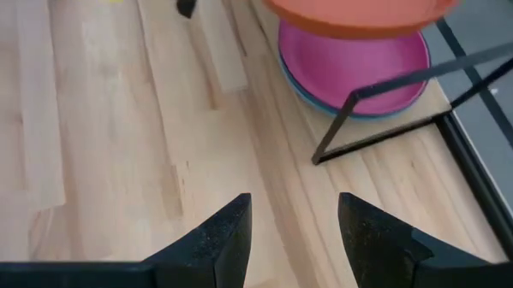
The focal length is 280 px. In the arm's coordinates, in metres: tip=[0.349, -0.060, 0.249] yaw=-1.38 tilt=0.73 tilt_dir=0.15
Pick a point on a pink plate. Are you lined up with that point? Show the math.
Pink plate: pixel (355, 68)
Going straight down, the gripper lands at: (275, 243)
Error right in the picture ≈ 0.099 m
Error up in the picture ≈ 0.209 m
Picture right, in the arm's axes = (cos(yaw), sin(yaw)) = (cos(-1.38), sin(-1.38)) = (0.190, -0.982)
Picture up, in the arm's axes = (-sin(yaw), cos(yaw)) = (0.982, 0.190)
Move = error right * picture right + error up * picture up = 0.099 * (0.190, -0.982) + 0.209 * (0.982, 0.190) = (0.224, -0.058) m
New position = tip + move = (0.349, -0.060) + (0.224, -0.058) = (0.573, -0.118) m
Distance to move = sqrt(0.224^2 + (-0.058)^2) = 0.231 m
Lined up (within 0.02 m)? 0.231 >= 0.02, so no
